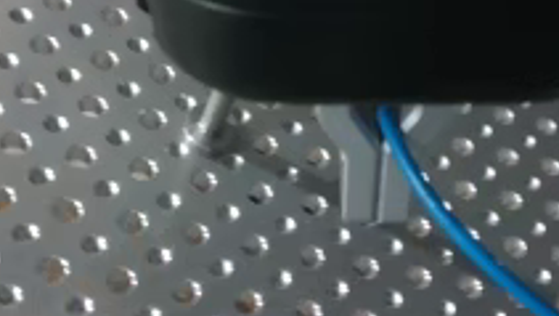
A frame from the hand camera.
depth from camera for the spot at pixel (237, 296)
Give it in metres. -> It's about 0.257m away.
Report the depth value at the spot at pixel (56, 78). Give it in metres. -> Somewhere near 0.277m.
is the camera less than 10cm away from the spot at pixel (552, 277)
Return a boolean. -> False
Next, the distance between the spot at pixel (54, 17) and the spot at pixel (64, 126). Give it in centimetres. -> Around 4.4cm, point to point.
